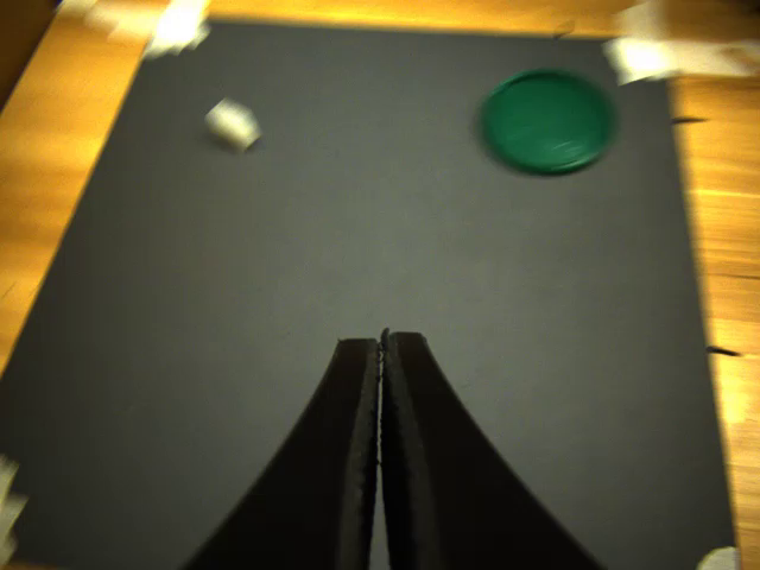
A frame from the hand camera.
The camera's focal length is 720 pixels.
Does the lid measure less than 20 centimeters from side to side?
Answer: yes
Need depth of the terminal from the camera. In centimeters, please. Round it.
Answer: 48 centimeters
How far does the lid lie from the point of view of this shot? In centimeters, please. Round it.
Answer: 47 centimeters
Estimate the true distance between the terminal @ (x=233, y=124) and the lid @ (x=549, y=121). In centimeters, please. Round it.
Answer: 21 centimeters
